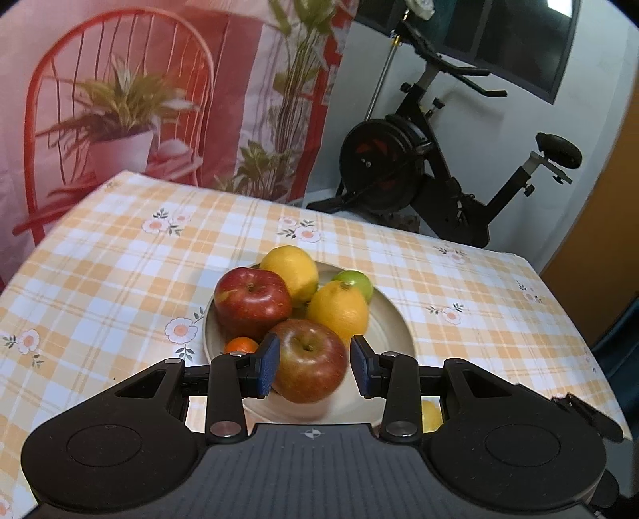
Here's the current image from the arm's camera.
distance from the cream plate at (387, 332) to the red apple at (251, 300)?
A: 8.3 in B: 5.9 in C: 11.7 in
B
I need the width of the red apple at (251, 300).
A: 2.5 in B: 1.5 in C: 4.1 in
A
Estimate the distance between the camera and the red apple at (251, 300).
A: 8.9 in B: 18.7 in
A
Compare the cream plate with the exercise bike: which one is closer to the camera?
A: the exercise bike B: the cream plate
B
